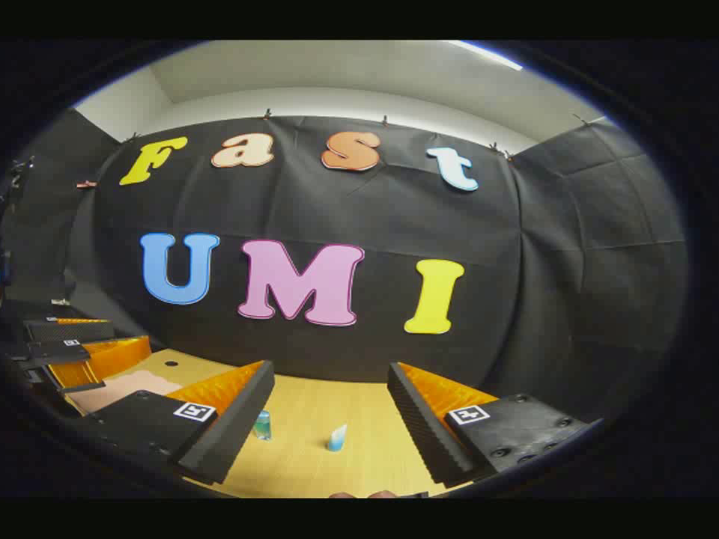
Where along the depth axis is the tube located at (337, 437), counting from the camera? That's 0.347 m.
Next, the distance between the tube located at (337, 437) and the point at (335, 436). approx 0.005 m
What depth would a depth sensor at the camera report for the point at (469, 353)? 0.739 m.
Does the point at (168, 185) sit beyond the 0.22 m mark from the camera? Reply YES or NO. YES
